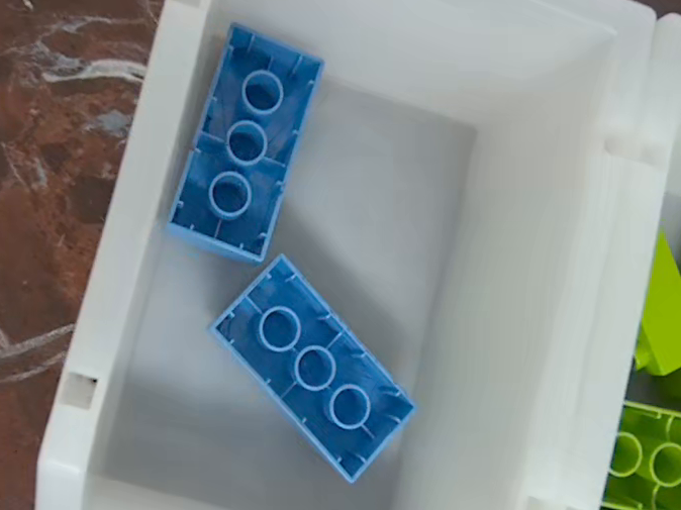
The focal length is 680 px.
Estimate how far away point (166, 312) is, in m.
0.228
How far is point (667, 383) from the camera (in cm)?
24.0
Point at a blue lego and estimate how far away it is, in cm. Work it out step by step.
Position in the image: (280, 328)
Edges: (245, 290), (384, 446)
Size in the image = √((384 - 245)² + (446 - 290)²) = 209 px
Actual size ≈ 6.4 cm
Depth = focal length · actual size / size in the image = 680 · 6.4 / 209 = 20.8 cm
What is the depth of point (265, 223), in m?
0.214
